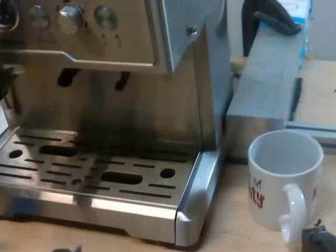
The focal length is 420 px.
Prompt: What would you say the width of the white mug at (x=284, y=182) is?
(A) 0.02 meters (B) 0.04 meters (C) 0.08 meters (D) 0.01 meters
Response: C

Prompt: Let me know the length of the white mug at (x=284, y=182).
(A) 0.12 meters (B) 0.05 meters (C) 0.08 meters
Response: A

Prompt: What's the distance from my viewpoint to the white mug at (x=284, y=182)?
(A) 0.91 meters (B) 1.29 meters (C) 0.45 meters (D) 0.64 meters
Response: C

